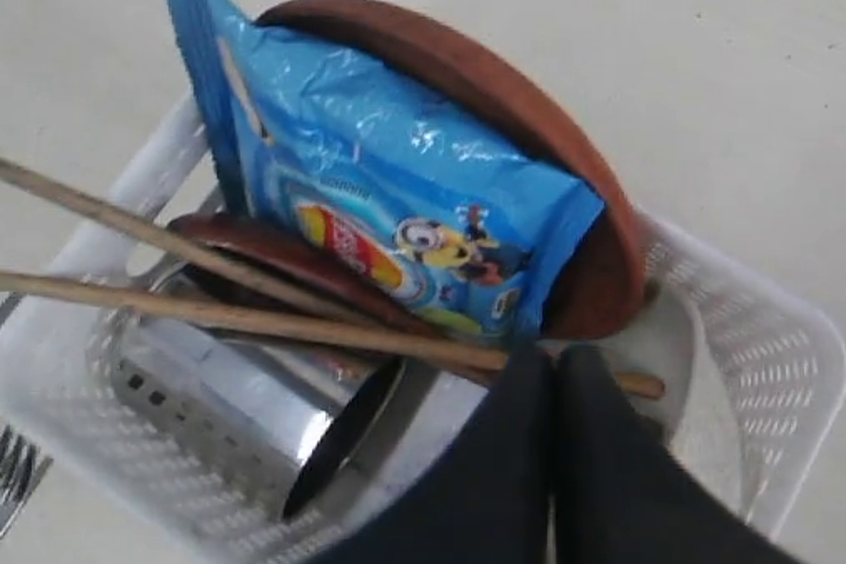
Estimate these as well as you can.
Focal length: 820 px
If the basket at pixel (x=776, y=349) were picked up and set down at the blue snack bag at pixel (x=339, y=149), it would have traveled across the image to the left.
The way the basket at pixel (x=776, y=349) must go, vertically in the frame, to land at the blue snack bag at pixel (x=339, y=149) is up.
